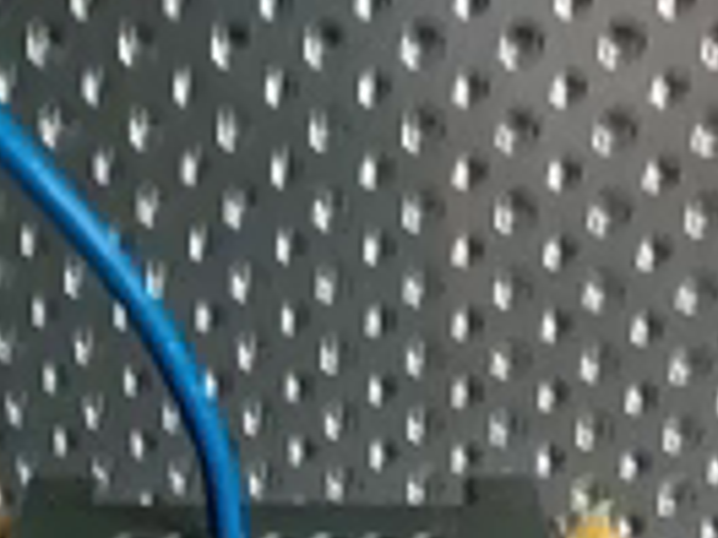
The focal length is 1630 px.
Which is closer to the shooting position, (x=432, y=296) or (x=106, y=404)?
(x=432, y=296)

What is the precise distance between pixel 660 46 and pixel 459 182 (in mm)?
51

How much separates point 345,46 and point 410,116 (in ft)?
0.067

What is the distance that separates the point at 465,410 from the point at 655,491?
51 millimetres

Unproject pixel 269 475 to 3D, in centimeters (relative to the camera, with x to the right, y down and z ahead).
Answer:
(-2.3, 5.2, 41.1)

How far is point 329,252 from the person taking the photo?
0.371 meters

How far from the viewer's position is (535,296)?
37.2 centimetres

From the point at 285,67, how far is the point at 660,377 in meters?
0.114

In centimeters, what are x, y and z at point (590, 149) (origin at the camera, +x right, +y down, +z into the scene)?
(4.9, -2.5, 35.2)

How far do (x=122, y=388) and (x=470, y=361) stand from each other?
0.279 feet

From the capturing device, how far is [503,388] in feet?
1.269

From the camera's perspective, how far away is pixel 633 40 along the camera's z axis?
342 mm

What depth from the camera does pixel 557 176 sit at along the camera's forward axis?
1.179 ft

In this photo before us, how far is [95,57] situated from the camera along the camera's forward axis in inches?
13.76

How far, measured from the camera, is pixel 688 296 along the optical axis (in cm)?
37.3

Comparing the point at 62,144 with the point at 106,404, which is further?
the point at 106,404

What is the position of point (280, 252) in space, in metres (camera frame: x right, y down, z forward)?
(-0.018, -0.004, 0.373)

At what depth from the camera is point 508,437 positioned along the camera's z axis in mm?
397

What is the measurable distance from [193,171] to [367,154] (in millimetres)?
40

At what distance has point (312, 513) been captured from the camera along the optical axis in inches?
5.00
